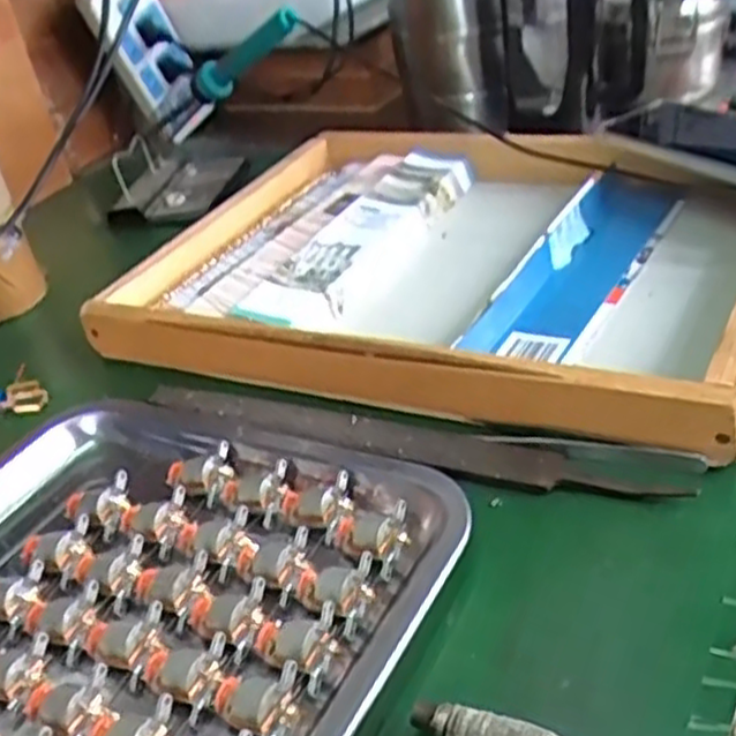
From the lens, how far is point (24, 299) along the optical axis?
0.66 m

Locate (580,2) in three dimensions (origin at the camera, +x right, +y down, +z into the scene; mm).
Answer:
(193, -330, 776)

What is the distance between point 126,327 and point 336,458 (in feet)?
0.65

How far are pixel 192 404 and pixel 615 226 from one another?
30.7cm

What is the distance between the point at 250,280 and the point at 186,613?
266 mm

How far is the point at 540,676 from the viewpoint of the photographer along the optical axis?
0.31 metres

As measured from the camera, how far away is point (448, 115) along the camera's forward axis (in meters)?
0.87

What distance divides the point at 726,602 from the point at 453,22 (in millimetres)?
725

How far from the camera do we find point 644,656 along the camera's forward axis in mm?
308

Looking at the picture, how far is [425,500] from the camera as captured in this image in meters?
0.38

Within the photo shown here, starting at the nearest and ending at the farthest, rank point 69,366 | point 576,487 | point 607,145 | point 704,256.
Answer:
point 576,487
point 704,256
point 607,145
point 69,366

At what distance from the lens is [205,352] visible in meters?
0.51

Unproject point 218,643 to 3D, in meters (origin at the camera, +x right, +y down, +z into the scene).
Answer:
(-0.058, 0.107, 0.331)

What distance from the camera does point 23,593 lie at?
0.38 meters

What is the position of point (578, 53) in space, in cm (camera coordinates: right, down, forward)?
(19.3, -28.8, 78.5)

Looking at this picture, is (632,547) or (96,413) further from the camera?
(96,413)

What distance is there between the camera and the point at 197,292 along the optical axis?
568 millimetres

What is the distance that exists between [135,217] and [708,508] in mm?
566

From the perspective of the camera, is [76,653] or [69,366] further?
[69,366]

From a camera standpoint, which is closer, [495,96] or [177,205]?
[177,205]

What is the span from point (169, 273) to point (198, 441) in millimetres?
182

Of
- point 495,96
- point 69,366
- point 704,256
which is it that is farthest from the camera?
point 495,96

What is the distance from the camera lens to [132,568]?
1.238ft
